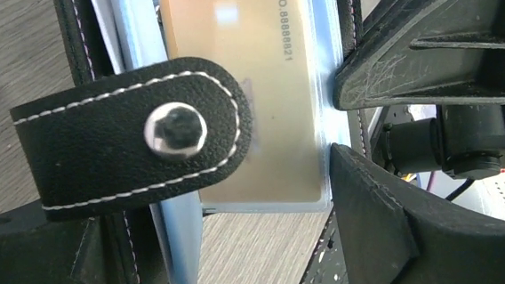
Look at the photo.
### Please work out how wide the strap is. Roughly is fine.
approximately 0.02 metres

### How long is the strap in actual size? Roughly is fine.
approximately 0.04 metres

### Of the strap and the gold card, which one is farther from the camera?
the gold card

